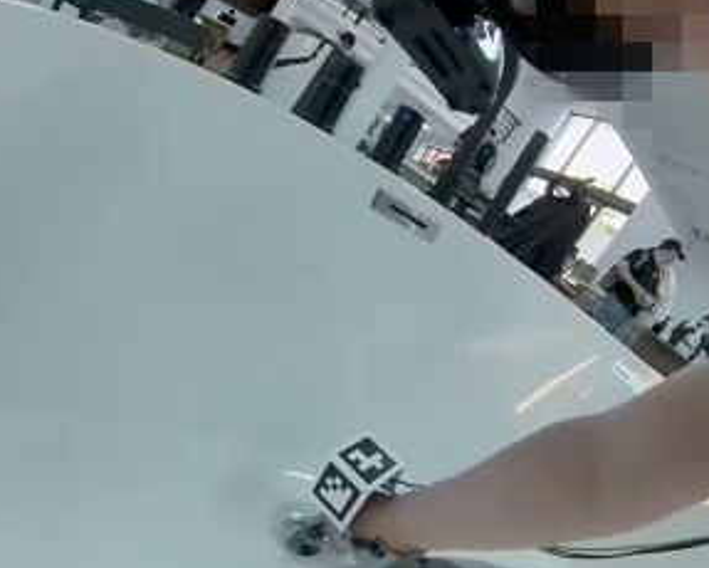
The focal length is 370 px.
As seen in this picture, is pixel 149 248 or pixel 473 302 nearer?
pixel 149 248

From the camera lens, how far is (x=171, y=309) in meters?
0.430

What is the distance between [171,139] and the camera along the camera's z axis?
1.270 ft

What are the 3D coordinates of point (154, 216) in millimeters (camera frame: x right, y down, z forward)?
(-217, -80, 401)

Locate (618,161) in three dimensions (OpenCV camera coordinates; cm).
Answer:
(319.8, -170.7, 402.3)

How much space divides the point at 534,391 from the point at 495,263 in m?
0.283

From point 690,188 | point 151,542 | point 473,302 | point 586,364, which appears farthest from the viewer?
point 690,188

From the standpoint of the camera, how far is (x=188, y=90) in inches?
15.12

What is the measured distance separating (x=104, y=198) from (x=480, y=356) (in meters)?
0.561

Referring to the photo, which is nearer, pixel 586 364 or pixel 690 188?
pixel 586 364

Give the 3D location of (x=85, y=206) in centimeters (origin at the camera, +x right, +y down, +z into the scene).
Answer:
(-28.6, -9.4, 37.3)

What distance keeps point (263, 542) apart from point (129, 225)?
0.427 meters

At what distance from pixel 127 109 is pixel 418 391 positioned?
0.521m

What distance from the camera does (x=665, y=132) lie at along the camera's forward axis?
3215 millimetres

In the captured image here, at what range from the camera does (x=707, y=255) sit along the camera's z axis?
3.745m

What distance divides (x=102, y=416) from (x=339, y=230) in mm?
383

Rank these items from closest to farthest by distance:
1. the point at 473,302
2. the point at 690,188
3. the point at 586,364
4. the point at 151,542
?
the point at 151,542
the point at 473,302
the point at 586,364
the point at 690,188

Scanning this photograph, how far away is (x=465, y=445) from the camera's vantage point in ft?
1.986

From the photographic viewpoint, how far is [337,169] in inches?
17.89

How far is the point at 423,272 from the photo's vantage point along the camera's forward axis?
0.522 m

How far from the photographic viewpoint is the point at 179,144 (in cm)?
39.1

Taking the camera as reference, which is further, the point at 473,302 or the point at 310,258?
the point at 473,302

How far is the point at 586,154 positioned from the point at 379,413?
503.7cm
